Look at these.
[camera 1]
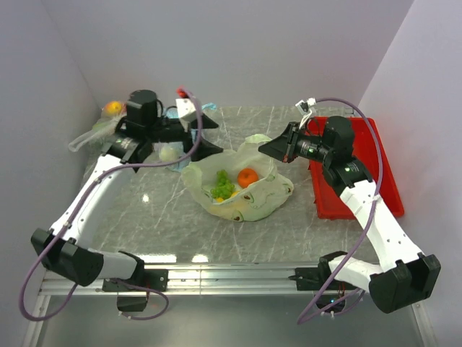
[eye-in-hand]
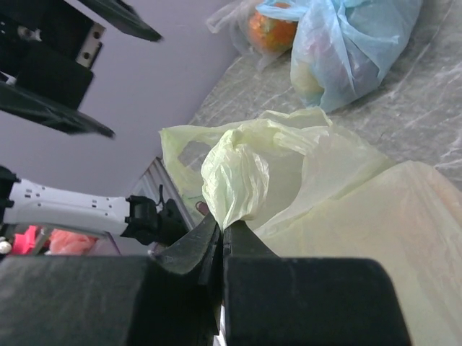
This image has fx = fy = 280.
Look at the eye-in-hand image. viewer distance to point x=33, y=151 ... 709 millimetres
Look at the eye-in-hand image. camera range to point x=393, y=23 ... 405 millimetres
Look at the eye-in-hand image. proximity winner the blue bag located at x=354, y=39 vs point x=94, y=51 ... point x=94, y=51
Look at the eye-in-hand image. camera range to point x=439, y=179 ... 350 millimetres
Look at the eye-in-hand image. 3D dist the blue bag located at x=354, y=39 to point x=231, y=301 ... 483 millimetres
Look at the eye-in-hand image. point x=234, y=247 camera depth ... 85 millimetres
